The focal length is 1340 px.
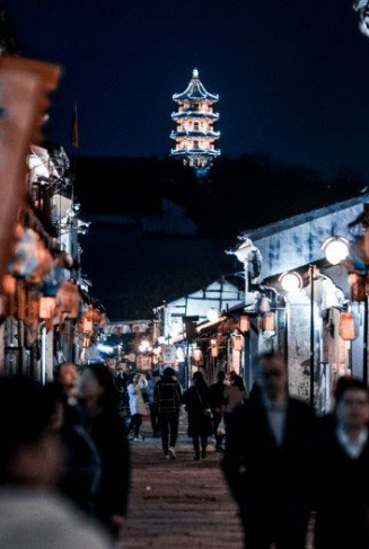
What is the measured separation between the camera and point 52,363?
166ft

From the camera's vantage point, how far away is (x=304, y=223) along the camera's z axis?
56.8 metres

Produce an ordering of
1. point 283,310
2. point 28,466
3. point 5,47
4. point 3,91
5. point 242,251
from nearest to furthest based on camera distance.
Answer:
point 28,466
point 3,91
point 5,47
point 283,310
point 242,251

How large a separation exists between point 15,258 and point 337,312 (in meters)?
17.4

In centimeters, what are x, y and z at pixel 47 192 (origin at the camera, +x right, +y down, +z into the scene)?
(-470, -283, 4624)

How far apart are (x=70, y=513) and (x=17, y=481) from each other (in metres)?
0.17

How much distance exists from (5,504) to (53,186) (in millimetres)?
46715

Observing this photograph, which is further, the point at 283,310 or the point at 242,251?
the point at 242,251

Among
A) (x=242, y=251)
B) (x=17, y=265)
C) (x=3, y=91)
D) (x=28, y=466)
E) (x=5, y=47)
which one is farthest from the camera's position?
(x=242, y=251)

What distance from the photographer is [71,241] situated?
69.7m

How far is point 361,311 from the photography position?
36.1 meters

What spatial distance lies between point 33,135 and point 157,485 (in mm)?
18835

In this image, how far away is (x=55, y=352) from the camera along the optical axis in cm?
5204

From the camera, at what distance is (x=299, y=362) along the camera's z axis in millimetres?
48607

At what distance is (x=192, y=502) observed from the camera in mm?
24419

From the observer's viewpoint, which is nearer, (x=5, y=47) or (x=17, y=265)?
(x=17, y=265)

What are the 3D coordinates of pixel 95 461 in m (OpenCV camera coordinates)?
(-0.73, 1.54, 11.05)

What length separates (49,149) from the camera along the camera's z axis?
4553 centimetres

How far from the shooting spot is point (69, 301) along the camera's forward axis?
34451 mm

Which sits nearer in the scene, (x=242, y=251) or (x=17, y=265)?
(x=17, y=265)

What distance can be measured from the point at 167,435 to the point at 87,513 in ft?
82.3

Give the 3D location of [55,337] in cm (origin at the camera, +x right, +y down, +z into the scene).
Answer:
(-485, 238, 5060)

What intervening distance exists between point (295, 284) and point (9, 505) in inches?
1433
